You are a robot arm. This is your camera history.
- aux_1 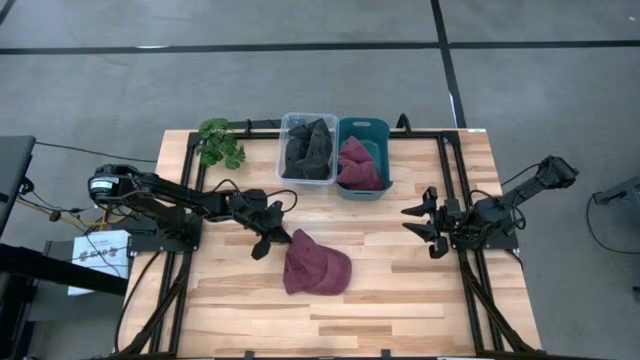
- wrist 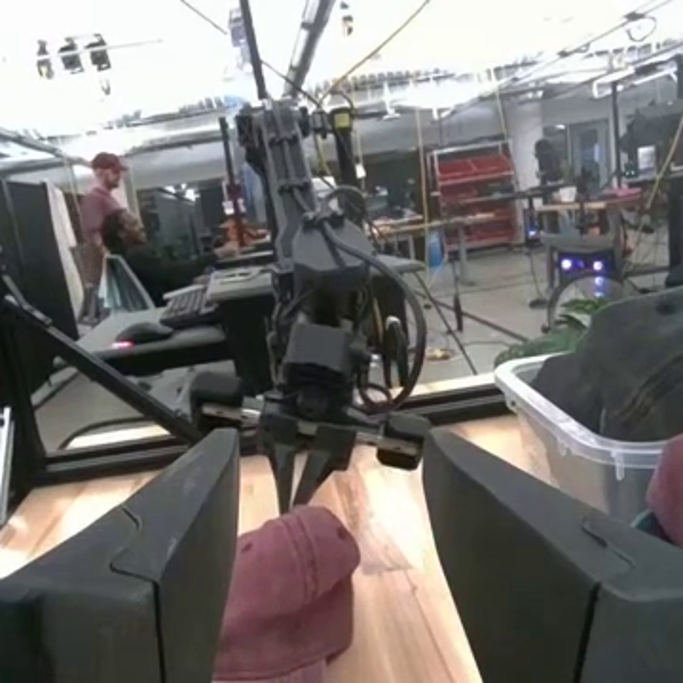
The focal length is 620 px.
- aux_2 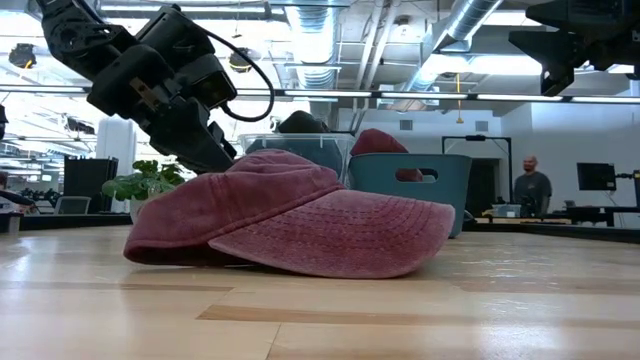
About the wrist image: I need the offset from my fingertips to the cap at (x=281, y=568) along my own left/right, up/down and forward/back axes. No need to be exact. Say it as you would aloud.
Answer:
Left: one centimetre, down: twenty-one centimetres, forward: twenty-one centimetres
